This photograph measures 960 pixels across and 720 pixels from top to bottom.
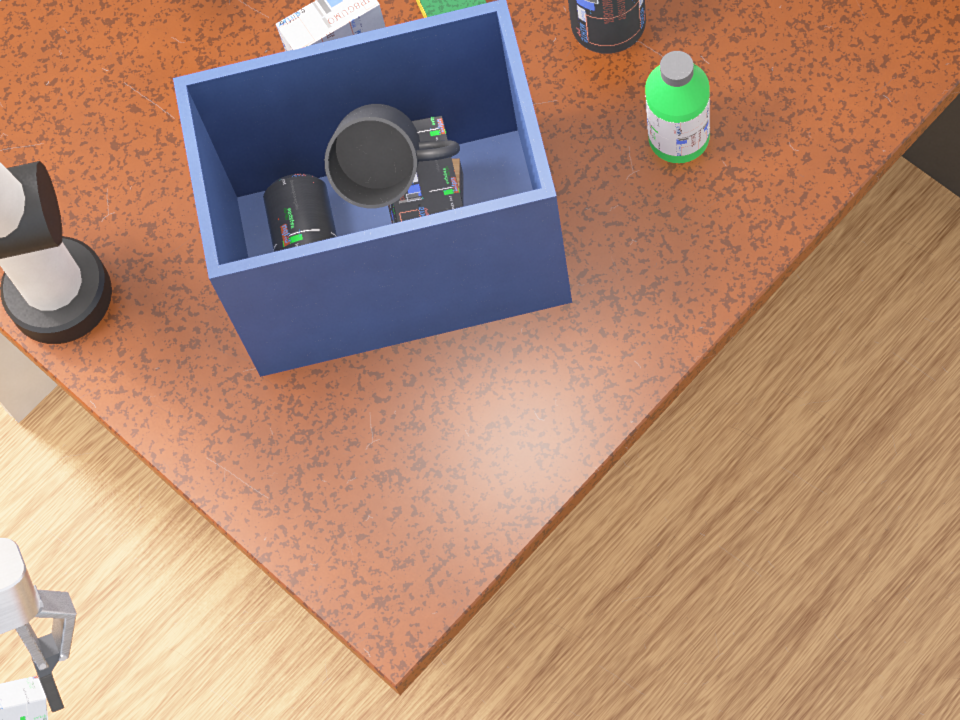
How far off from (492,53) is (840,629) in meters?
1.038

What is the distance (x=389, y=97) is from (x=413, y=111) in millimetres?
39

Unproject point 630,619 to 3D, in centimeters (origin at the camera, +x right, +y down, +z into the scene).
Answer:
(18.9, 32.6, 266.8)

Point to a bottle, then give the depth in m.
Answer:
[678, 109], 1.940 m

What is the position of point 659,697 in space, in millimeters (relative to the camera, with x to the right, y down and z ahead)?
(222, 417, 2627)

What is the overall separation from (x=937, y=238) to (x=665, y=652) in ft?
2.202

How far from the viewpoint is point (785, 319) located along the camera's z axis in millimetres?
2803

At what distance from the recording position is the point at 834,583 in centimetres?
266.0

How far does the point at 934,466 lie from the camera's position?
8.874 ft

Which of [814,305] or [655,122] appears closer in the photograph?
[655,122]

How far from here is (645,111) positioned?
2055mm

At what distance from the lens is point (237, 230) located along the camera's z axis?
78.55 inches

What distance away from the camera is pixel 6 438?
2851 millimetres

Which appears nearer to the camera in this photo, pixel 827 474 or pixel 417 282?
pixel 417 282

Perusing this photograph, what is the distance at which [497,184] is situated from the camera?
2037 mm

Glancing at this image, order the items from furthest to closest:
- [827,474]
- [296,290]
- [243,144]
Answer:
1. [827,474]
2. [243,144]
3. [296,290]

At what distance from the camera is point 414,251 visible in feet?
5.974

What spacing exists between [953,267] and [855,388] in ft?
0.712
